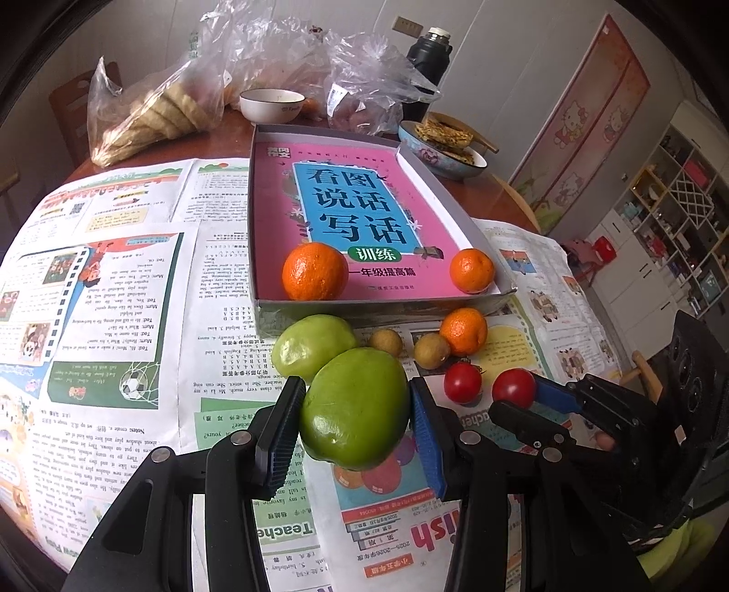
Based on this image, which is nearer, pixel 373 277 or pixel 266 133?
pixel 373 277

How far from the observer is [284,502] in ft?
0.41

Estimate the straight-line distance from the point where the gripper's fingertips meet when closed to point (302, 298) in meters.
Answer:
0.07

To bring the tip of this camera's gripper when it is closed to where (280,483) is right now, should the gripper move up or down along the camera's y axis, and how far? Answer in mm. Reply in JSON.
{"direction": "down", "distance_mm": 19}

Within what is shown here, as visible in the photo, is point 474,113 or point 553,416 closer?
point 553,416

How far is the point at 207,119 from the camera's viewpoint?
0.31 meters

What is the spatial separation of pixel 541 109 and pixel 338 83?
1475 mm

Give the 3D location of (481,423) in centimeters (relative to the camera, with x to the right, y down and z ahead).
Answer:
(9.4, 8.6, 18.9)

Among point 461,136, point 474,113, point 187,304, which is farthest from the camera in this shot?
point 474,113

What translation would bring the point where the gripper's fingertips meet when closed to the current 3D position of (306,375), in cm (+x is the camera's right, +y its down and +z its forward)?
(-2.8, 0.0, 1.8)

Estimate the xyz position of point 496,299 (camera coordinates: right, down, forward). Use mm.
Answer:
(120, -11, 225)

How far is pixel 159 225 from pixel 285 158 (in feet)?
0.59

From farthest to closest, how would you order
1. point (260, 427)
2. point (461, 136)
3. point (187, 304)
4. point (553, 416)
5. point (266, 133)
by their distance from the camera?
point (461, 136) > point (266, 133) > point (553, 416) > point (187, 304) > point (260, 427)

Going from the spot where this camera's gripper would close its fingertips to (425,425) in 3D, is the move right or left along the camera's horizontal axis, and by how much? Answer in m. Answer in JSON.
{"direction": "right", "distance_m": 0.023}

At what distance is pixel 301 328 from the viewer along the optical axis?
0.503 ft

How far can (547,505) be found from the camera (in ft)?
0.15

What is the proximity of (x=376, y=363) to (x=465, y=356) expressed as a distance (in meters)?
0.14

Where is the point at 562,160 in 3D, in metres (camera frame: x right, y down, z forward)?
(1.398, -1.044, 1.345)

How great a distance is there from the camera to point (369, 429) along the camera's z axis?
0.09m

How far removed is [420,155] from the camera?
417 millimetres

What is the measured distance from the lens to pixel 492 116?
108.7 centimetres

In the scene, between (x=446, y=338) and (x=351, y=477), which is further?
(x=446, y=338)

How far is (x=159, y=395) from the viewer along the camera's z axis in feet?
0.44

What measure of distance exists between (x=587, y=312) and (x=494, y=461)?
45.2 cm

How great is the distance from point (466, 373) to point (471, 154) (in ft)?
1.65

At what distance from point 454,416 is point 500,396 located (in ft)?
0.28

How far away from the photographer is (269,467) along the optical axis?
0.07m
